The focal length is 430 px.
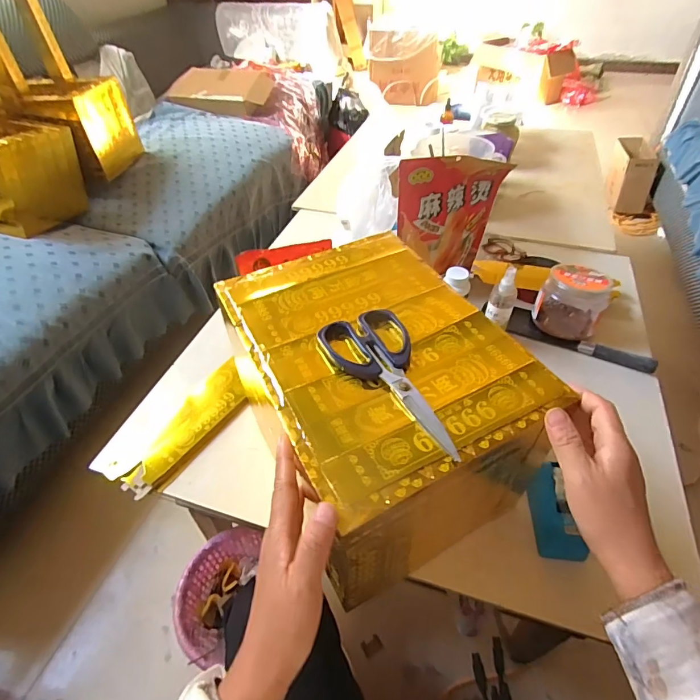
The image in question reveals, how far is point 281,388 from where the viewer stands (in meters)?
0.41

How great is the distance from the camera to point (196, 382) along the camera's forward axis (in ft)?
2.50

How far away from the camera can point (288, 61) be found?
2.33 metres

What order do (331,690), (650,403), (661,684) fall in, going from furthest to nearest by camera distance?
1. (331,690)
2. (650,403)
3. (661,684)

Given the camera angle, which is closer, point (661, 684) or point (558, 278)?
point (661, 684)

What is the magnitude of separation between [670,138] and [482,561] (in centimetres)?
218.4

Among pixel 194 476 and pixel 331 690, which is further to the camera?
pixel 331 690

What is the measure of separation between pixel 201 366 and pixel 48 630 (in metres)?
0.79

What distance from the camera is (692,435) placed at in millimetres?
1230

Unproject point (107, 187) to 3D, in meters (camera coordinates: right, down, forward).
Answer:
(-0.773, -0.517, 1.363)

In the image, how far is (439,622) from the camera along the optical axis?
93.1 centimetres

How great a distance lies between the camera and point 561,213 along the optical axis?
1102 millimetres

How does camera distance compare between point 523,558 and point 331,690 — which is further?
point 331,690

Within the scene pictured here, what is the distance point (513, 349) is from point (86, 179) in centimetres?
139.9

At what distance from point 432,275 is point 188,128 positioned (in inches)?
60.23

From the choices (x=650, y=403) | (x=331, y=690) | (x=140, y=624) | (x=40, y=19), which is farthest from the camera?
(x=40, y=19)

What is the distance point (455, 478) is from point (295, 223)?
84.9 cm

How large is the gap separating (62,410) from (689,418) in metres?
1.73

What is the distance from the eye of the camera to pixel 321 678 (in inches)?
34.78

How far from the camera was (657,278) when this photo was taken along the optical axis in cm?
148.4

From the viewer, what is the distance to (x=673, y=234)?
1.73m

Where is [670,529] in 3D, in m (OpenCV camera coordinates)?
(0.418, 0.234, 0.558)

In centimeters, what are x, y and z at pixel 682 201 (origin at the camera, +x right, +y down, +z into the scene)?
(125.6, -56.1, 162.0)
